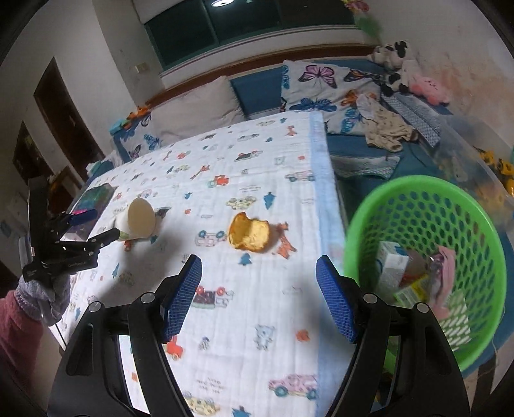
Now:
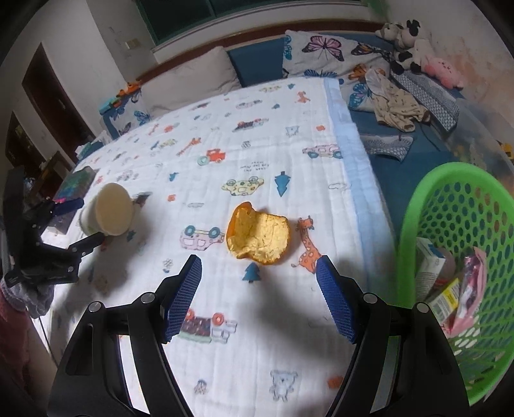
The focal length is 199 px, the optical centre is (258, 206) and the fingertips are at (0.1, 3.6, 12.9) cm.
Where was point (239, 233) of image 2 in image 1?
[237, 232]
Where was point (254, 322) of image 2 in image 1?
[245, 292]
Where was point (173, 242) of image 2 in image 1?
[189, 242]
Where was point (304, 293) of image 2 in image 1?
[280, 271]
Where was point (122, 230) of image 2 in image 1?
[147, 234]
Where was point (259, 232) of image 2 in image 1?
[251, 233]
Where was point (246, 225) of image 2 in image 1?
[242, 228]
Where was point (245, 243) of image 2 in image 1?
[241, 239]
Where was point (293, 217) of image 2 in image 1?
[275, 222]
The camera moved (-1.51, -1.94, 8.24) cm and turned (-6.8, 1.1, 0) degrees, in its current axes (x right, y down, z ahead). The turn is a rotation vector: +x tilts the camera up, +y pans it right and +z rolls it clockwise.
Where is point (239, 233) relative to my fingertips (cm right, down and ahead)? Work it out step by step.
Same point in image 1: (237, 232)
Lens distortion: small
Without the rotation = (237, 232) rotated by (6.8, -1.1, 0) degrees = (233, 208)
Parallax in y = 208 − 233 = -25 px
Pixels from centre = 208 − 206 = 2 px
Depth = (focal length × move down − pixels from centre × move ahead) ÷ parallax = (199 × (-1.94) − 2 × 8.24) ÷ (-25) = (-386.06 − 16.48) ÷ (-25) = -402.54 ÷ (-25) = 16.1 cm
Right of the camera = (x − centre x) × depth ÷ focal length = (239 − 258) × 16.1 ÷ 199 = -1.5 cm
Down from the camera = (y − centre y) × depth ÷ focal length = (233 − 206) × 16.1 ÷ 199 = 2.2 cm
Offset = (right, down, depth) − fingertips = (-1.5, 2.2, 16.1) − (0.1, 3.6, 12.9) = (-1.6, -1.4, 3.2) cm
Between the fingers? no
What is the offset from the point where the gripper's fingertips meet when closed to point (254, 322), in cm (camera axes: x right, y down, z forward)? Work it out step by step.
Same point in image 1: (245, 292)
Lens distortion: too large to triangulate
Depth ≈ 13.4 cm
Right of the camera ≈ -0.3 cm
Down from the camera ≈ 8.9 cm
Offset = (right, down, depth) − fingertips = (-0.3, 8.9, 13.4) − (0.1, 3.6, 12.9) = (-0.4, 5.3, 0.5) cm
Between the fingers? no
